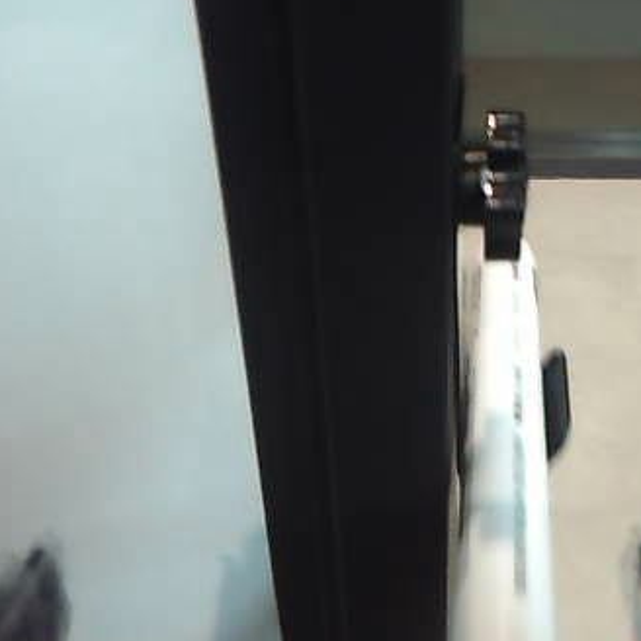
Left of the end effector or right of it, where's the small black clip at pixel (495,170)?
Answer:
Right.
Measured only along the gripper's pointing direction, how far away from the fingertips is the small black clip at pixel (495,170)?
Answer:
2.4 inches.
